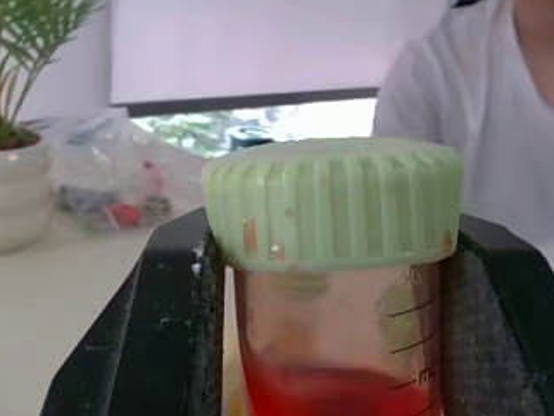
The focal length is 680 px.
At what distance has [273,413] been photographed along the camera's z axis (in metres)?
0.091

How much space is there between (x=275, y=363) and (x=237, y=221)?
2.0 cm

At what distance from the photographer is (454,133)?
3.114 ft

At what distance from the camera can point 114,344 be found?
69mm

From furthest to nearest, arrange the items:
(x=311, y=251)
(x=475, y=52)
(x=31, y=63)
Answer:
(x=475, y=52), (x=31, y=63), (x=311, y=251)

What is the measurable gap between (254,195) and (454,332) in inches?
1.22

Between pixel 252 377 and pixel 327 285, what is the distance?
2.0cm

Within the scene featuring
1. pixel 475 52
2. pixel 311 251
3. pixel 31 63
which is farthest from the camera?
pixel 475 52

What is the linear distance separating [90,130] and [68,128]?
23 millimetres

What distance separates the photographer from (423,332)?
0.087 m

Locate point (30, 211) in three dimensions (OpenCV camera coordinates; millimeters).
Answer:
(-182, 3, 499)

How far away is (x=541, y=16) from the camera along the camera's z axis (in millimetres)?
836

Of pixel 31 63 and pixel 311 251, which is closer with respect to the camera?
pixel 311 251

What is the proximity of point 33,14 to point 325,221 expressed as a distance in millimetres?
438

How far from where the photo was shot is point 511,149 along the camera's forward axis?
89.7cm

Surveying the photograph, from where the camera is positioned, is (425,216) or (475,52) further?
(475,52)

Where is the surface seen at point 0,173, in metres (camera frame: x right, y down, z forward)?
(-0.193, -0.024, 0.470)

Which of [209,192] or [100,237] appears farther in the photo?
[100,237]

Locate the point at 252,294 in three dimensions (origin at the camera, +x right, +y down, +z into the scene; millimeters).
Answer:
(-3, 11, 86)

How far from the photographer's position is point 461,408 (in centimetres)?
8.4

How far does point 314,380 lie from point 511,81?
2.836ft

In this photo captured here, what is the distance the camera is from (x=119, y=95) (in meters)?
1.145

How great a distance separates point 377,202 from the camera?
77 millimetres
